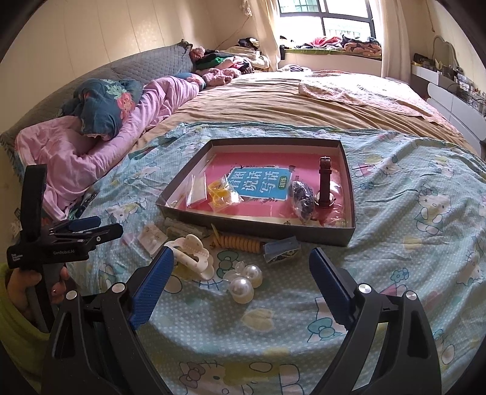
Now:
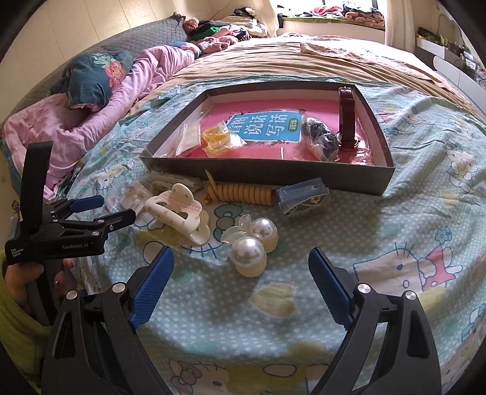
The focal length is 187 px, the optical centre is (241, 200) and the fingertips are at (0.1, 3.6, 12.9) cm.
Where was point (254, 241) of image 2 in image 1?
[245, 280]
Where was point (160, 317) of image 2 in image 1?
[176, 330]
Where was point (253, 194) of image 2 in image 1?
[246, 244]
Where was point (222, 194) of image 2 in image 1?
[224, 243]
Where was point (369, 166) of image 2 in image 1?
[334, 228]
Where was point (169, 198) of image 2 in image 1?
[183, 244]
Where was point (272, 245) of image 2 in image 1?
[258, 283]
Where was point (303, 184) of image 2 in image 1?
[282, 241]
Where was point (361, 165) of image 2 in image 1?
[328, 227]
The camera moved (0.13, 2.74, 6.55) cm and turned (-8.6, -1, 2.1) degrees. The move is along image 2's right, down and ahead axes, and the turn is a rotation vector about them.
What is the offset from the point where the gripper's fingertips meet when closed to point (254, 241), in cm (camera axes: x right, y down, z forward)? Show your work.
Same point in image 1: (245, 280)
Lens distortion: small
Without the rotation = (245, 280) rotated by (8.6, 1, -2.1) degrees = (250, 248)
Disparity in y = 248 - 241 = 7 px, too small to triangulate
Estimated depth ≈ 12.7 cm
Right of the camera = (x - centre x) × depth / focal length = (254 - 241) × 12.7 / 187 = 0.9 cm
Down from the camera = (y - centre y) × depth / focal length = (241 - 200) × 12.7 / 187 = 2.8 cm
From the fingertips = (right, down, depth) - fingertips = (0.9, 2.8, 12.7) - (0.1, 3.6, 12.9) = (0.8, -0.8, -0.2) cm
Between the fingers? yes
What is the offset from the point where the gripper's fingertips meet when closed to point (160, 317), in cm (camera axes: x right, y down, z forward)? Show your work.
Same point in image 1: (176, 330)
Lens distortion: large, but it has little effect on this depth
Without the rotation = (176, 330) rotated by (8.6, 1, -2.1) degrees = (189, 293)
Disparity in x = 189 - 160 = 29 px
Pixels from centre = 189 - 241 = -52 px
Depth = (focal length × move right - pixels from centre × move ahead) / disparity = (187 × 0.13 - (-52) × 6.55) / 29 = (24.31 - (-340.6)) / 29 = 364.91 / 29 = 12.6 cm
Right of the camera ≈ -7.0 cm
Down from the camera ≈ 10.1 cm
From the fingertips = (right, down, depth) - fingertips = (-7.0, 10.1, 12.6) - (0.1, 3.6, 12.9) = (-7.1, 6.5, -0.3) cm
Between the fingers? no
